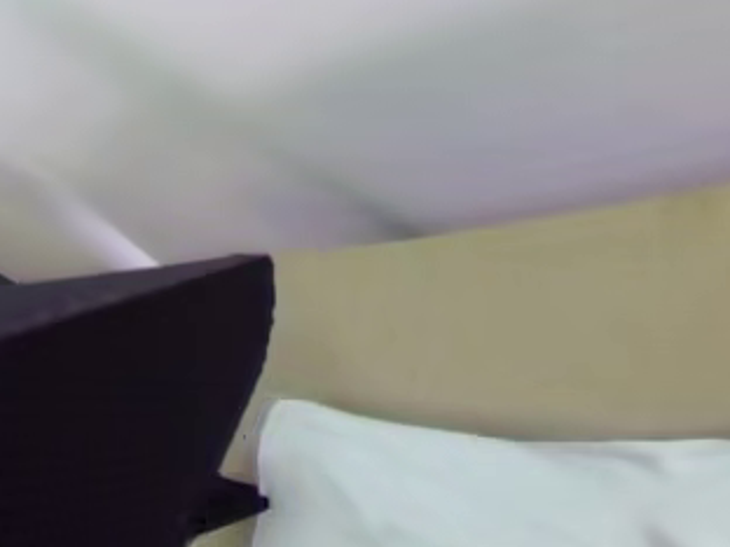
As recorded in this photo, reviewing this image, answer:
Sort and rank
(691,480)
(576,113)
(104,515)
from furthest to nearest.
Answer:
(576,113) → (691,480) → (104,515)

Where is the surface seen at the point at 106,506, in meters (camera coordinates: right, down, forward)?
(-0.027, 0.024, 0.076)

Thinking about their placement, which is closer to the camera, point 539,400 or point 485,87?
point 539,400

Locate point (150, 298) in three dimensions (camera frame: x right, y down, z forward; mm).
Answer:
(-22, 3, 82)

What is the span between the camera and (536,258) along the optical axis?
24.32 inches

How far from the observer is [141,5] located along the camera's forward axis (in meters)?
0.66

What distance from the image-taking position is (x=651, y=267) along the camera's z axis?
0.53 meters

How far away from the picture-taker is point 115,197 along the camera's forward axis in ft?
3.55

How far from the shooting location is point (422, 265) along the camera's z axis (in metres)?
0.72

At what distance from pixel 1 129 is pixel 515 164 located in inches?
26.85

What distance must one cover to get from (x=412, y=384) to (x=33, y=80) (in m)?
0.54

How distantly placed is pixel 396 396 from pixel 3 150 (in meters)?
0.70

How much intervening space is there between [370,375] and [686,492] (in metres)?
0.33

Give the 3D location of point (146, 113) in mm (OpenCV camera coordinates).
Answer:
(-240, -161, 840)

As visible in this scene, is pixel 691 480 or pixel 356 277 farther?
pixel 356 277

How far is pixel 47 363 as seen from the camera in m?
0.07

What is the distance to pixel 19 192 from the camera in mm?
1176

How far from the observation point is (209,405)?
3.69 inches

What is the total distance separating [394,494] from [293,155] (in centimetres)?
38.0

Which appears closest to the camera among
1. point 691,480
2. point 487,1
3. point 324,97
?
point 691,480

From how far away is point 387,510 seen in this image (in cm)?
61.4

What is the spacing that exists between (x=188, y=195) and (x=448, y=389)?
20.06 inches

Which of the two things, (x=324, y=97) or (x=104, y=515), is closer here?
(x=104, y=515)
